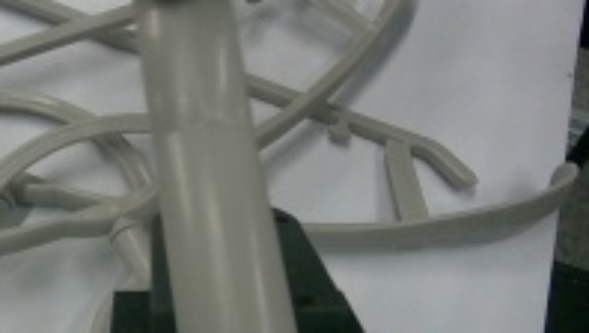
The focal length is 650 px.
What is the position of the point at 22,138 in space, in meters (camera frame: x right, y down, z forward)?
(-0.116, -0.013, 0.261)

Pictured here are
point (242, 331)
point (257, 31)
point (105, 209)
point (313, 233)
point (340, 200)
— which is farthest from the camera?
point (257, 31)

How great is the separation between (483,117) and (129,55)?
0.17 metres

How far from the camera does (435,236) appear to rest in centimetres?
27.3

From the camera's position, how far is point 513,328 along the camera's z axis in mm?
262

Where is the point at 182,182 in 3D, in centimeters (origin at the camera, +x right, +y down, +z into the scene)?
(-1.5, 0.2, 8.5)

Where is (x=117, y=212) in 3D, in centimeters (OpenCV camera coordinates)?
(-6.7, 1.7, 23.6)

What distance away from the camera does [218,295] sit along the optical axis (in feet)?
0.26

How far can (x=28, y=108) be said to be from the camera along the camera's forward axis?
0.873 ft

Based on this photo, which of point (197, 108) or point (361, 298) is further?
point (361, 298)

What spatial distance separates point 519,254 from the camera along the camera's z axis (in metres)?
0.28

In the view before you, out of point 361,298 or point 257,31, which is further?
point 257,31

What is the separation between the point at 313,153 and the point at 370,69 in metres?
0.06

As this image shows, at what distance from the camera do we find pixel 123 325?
8.7cm

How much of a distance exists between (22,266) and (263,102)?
0.14 meters

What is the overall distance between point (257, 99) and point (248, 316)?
0.770 feet

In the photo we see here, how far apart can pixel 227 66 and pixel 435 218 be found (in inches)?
7.39

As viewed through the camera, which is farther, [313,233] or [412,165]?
[412,165]

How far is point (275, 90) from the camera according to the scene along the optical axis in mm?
306

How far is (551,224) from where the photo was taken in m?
0.30

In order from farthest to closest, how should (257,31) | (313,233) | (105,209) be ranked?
(257,31)
(313,233)
(105,209)

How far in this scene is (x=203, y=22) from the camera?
97 mm

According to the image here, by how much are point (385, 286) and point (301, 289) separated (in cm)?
17.5
